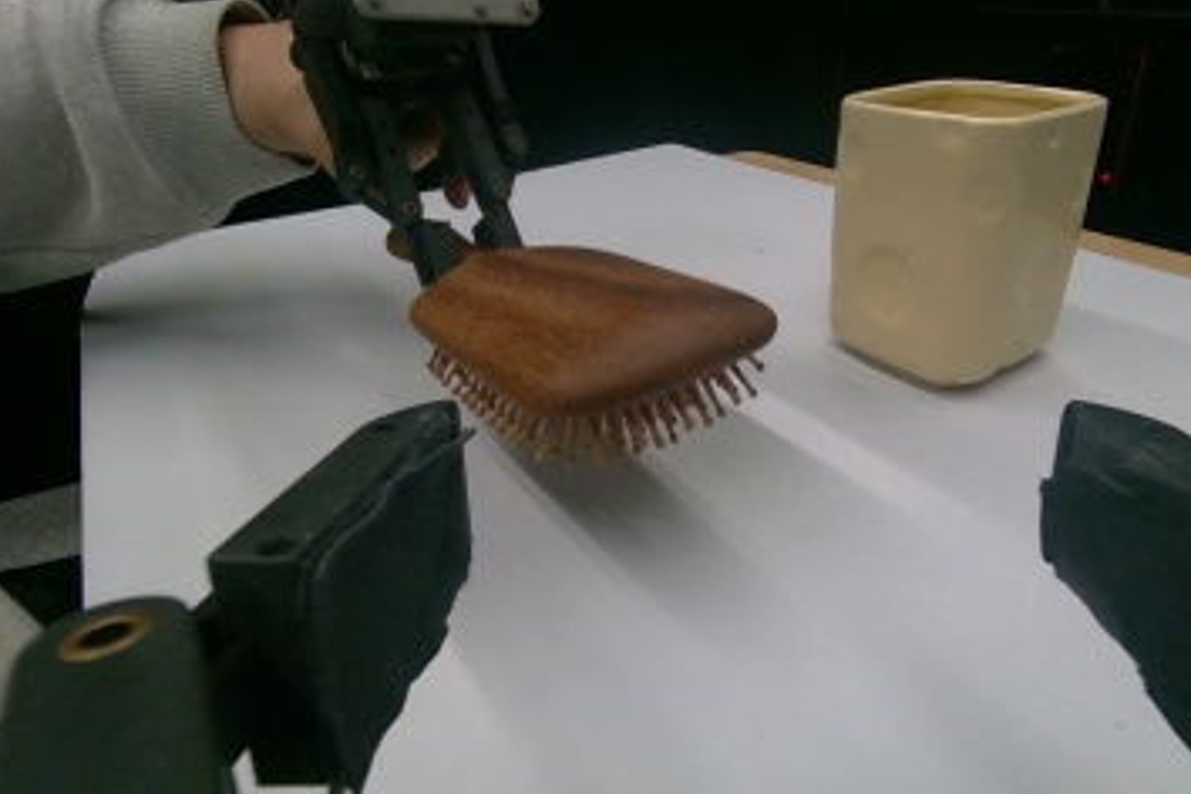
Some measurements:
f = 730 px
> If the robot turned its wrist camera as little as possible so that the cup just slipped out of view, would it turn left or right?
Left.
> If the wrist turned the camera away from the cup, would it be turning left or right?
Left.
